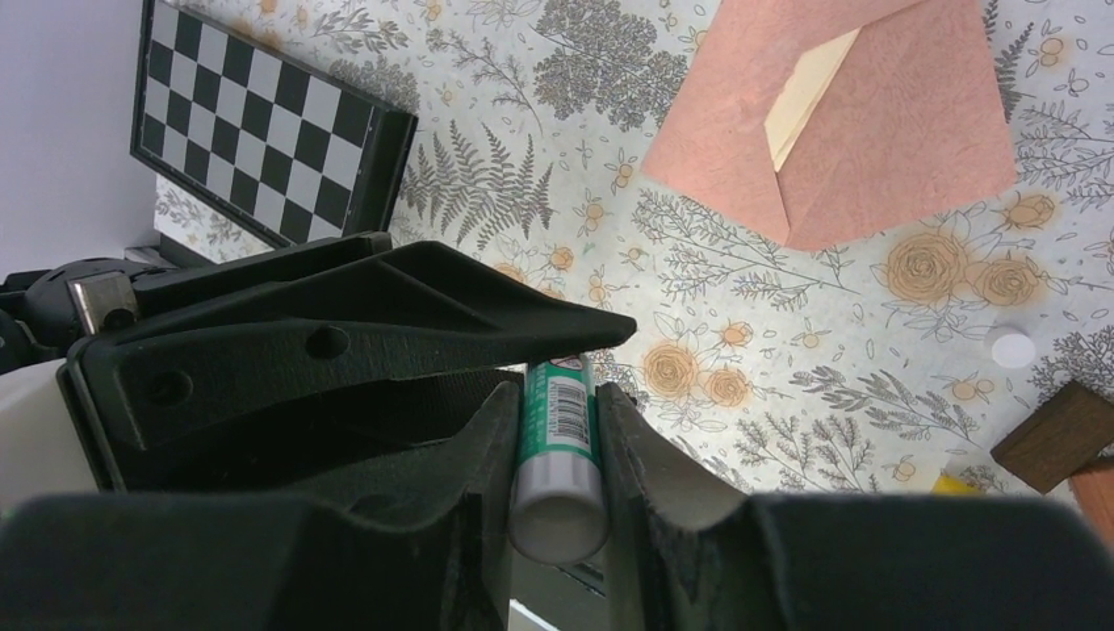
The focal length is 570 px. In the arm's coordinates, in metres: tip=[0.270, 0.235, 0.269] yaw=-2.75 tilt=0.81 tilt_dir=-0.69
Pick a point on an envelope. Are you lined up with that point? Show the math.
Envelope: pixel (891, 132)
Going straight down, the gripper lands at: (736, 283)
Gap right in the picture ≈ 0.084 m
Gap up in the picture ≈ 0.092 m
Picture right, in the arm's axes = (cos(yaw), sin(yaw)) = (cos(-2.75), sin(-2.75)) = (-0.924, -0.382)
Picture up, in the arm's axes = (-sin(yaw), cos(yaw)) = (0.382, -0.924)
Move = gap right × picture right + gap up × picture up = 0.084 × (-0.924, -0.382) + 0.092 × (0.382, -0.924) = (-0.042, -0.117) m
Target = tip + move = (0.270, 0.235) + (-0.042, -0.117) = (0.228, 0.118) m
Length of the move = √((-0.042)² + (-0.117)²) = 0.124 m
Lined up (within 0.02 m)? 0.124 ≥ 0.02, so no
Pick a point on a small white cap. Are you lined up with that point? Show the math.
Small white cap: pixel (1010, 345)
Going straight down, the gripper lands at: (736, 283)
Gap right in the picture ≈ 0.151 m
Gap up in the picture ≈ -0.025 m
Picture right, in the arm's axes = (cos(yaw), sin(yaw)) = (cos(-2.75), sin(-2.75)) = (-0.924, -0.382)
Picture up, in the arm's axes = (-sin(yaw), cos(yaw)) = (0.382, -0.924)
Move = gap right × picture right + gap up × picture up = 0.151 × (-0.924, -0.382) + (-0.025) × (0.382, -0.924) = (-0.149, -0.035) m
Target = tip + move = (0.270, 0.235) + (-0.149, -0.035) = (0.121, 0.200) m
Length of the move = √((-0.149)² + (-0.035)²) = 0.153 m
Lined up (within 0.02 m)? 0.153 ≥ 0.02, so no
